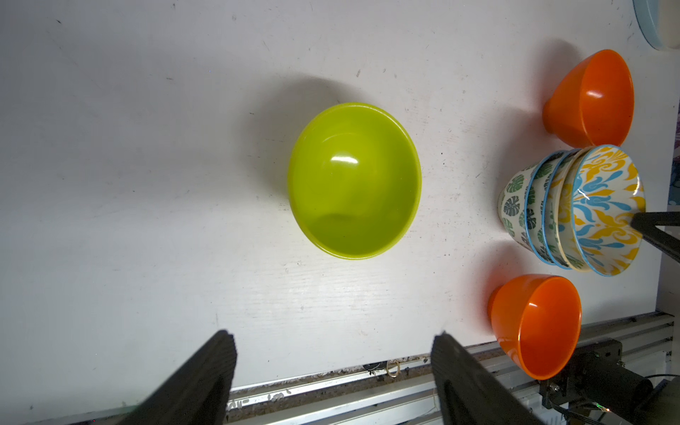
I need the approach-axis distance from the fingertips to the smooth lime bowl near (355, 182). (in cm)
15.1 cm.
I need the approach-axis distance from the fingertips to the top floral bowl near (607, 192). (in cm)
18.1 cm.
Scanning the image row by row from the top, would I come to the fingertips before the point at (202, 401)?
Yes.
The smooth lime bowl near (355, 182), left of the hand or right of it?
Right.
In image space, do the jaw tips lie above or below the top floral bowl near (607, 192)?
Below.
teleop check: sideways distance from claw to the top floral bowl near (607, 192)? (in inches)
11.9 in right.
